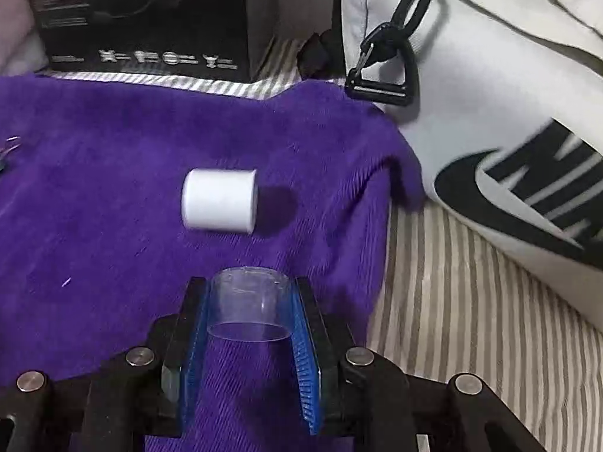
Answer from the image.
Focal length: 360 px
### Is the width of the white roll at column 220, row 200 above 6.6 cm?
No.

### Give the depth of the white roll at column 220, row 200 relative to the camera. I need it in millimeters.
162 mm.

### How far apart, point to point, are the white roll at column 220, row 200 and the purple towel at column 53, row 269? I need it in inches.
3.8 in.

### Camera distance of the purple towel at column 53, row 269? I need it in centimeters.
16.7 cm.

